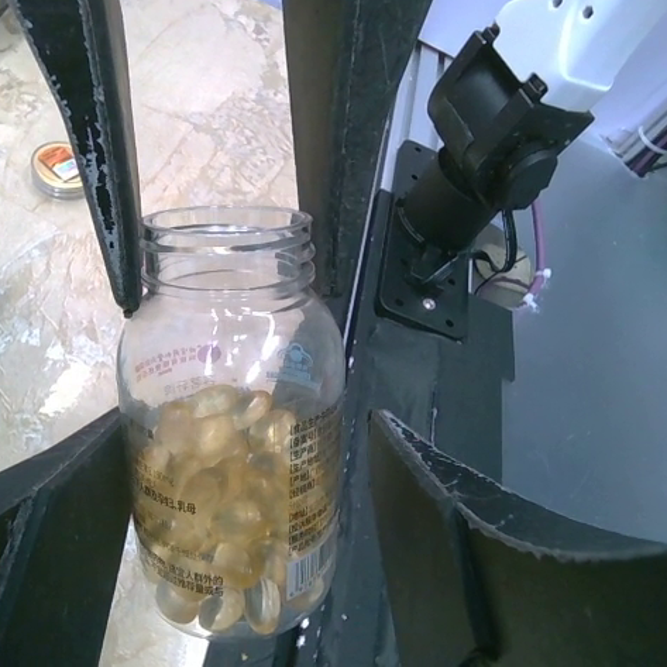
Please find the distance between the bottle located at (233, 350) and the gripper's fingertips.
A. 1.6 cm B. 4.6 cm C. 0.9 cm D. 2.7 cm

B

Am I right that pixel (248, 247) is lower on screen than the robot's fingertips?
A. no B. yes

A

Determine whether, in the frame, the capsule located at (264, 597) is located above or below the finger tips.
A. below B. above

A

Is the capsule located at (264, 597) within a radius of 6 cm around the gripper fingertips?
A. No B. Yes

B

